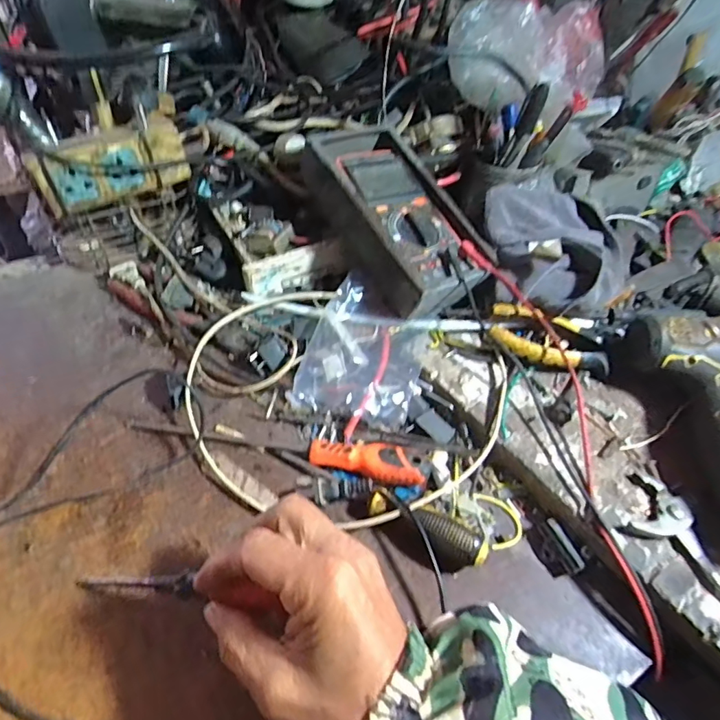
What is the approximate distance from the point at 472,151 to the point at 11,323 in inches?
20.71

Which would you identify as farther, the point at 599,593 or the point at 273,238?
the point at 273,238

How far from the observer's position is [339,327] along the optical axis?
0.46 metres

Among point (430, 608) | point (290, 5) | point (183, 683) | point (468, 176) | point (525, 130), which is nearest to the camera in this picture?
point (183, 683)

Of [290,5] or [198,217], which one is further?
[290,5]

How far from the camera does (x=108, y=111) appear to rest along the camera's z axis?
1.494 ft

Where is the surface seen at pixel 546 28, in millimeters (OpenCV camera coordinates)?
(204, -363, 528)

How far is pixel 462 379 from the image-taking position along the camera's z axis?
420 millimetres

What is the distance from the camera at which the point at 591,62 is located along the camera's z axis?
0.54 meters

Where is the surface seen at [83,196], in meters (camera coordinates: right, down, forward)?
(-0.258, -0.153, 0.450)

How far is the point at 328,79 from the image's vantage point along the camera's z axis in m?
0.69

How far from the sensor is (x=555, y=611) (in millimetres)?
329

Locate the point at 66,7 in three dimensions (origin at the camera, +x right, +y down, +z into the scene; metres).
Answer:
(-0.235, -0.282, 0.386)

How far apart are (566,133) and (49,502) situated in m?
0.60

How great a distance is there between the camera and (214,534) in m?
0.35

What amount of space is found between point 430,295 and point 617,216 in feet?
1.01

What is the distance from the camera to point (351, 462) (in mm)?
371

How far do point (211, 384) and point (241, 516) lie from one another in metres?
0.13

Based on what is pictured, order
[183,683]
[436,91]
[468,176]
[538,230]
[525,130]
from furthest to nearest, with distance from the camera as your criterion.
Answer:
[436,91], [468,176], [525,130], [538,230], [183,683]

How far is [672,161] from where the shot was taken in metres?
0.67

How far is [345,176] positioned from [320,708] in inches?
16.65

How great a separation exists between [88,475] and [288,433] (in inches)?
6.07
